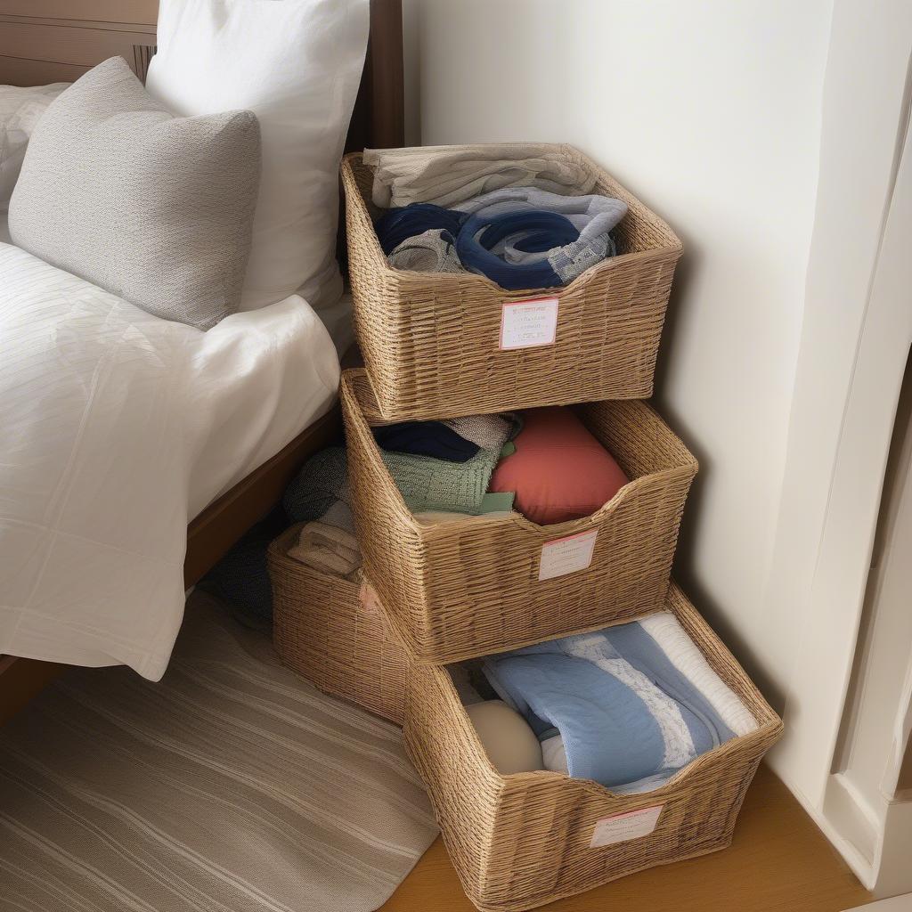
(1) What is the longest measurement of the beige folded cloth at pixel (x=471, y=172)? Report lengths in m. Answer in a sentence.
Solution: Taking its longest dimension, the beige folded cloth at pixel (x=471, y=172) measures about 0.30 metres.
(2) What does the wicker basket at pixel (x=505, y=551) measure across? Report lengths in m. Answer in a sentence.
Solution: From the image, the width of the wicker basket at pixel (x=505, y=551) is estimated at 0.41 metres.
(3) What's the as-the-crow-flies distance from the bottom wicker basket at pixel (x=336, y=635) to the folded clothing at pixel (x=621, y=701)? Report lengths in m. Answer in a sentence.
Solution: The distance separating the bottom wicker basket at pixel (x=336, y=635) and the folded clothing at pixel (x=621, y=701) is roughly 0.44 metres.
